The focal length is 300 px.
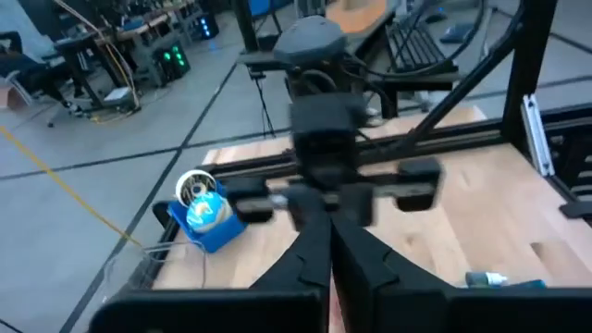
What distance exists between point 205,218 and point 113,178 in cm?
251.2

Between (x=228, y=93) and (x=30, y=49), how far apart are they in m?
2.560

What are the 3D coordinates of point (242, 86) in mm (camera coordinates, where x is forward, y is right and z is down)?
(3670, -682, -1017)

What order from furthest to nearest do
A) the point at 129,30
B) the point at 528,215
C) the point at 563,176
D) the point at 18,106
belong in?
1. the point at 18,106
2. the point at 129,30
3. the point at 563,176
4. the point at 528,215

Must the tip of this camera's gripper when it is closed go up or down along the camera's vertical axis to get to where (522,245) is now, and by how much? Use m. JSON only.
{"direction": "down", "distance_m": 0.093}

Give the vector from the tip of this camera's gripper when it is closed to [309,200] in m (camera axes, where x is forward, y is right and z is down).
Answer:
(0.138, -0.001, 0.006)

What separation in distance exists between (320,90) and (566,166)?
2.141ft

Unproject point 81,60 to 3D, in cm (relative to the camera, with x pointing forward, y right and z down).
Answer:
(398.1, -291.0, -146.4)

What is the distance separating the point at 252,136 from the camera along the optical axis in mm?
2626

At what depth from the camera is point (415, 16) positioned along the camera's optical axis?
1051 mm

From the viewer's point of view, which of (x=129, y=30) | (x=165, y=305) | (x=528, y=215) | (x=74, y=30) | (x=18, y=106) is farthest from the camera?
(x=18, y=106)

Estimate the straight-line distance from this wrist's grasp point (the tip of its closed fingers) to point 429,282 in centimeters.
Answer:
5.4

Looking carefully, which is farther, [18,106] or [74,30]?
[18,106]

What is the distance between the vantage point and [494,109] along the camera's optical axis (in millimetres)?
2060

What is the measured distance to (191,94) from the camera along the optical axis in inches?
150.56

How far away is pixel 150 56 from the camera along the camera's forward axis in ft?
13.969

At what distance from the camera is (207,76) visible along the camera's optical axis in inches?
167.62

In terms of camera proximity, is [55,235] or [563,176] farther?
[55,235]

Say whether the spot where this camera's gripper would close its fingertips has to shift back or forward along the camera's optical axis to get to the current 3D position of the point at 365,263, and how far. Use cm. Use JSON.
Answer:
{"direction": "back", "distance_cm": 4.2}

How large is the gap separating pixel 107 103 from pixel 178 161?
2.072 meters

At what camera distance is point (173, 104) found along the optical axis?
3.701 metres

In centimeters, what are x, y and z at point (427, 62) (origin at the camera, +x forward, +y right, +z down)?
(76.4, 33.2, -27.5)

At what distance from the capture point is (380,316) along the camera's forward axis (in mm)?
56

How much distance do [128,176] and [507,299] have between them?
2946 millimetres

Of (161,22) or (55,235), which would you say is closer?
(55,235)

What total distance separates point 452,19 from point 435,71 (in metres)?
0.511

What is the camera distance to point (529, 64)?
51.5 centimetres
